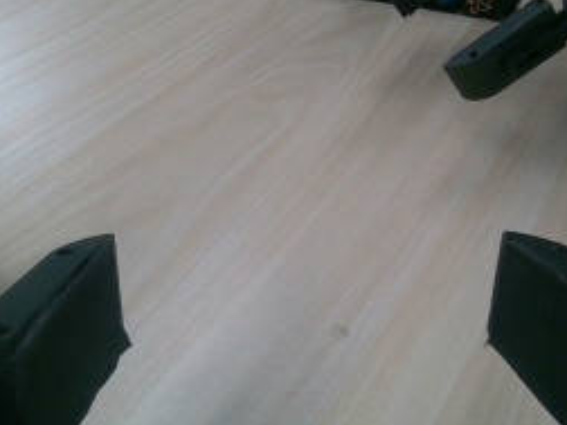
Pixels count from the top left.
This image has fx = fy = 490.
In this image, the depth of the surface at (520, 21) is roughly 184 mm.
The depth of the surface at (82, 338) is 79 mm.
The range from the camera to the surface at (365, 277) is 195 mm.
From where the picture was taken, the surface at (354, 284) is about 192 mm away.
The depth of the surface at (264, 212) is 209 mm.
The surface at (520, 21) and the surface at (354, 284) are 115 mm apart.
